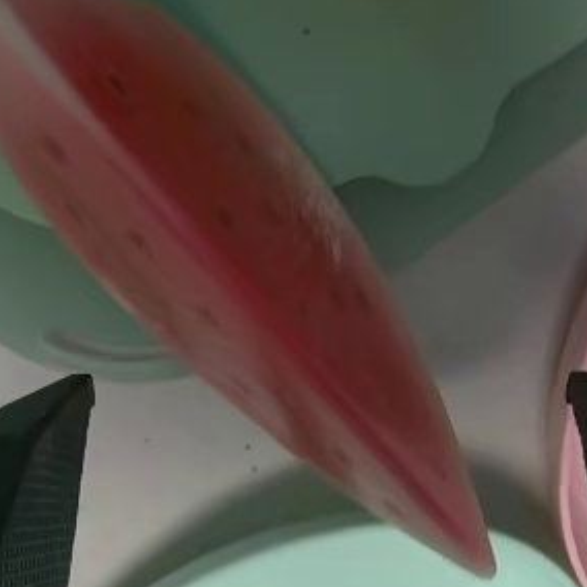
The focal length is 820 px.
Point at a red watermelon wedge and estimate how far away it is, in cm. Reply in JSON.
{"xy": [156, 162], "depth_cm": 11.2}
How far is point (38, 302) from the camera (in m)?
0.173
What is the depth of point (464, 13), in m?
0.175
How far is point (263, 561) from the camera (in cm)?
20.6
